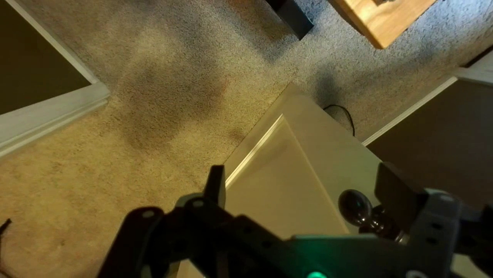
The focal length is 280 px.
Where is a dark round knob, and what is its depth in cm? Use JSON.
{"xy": [355, 205], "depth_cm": 32.9}
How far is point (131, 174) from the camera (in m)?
1.35
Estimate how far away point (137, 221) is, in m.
0.10
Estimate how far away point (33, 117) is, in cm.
78.0
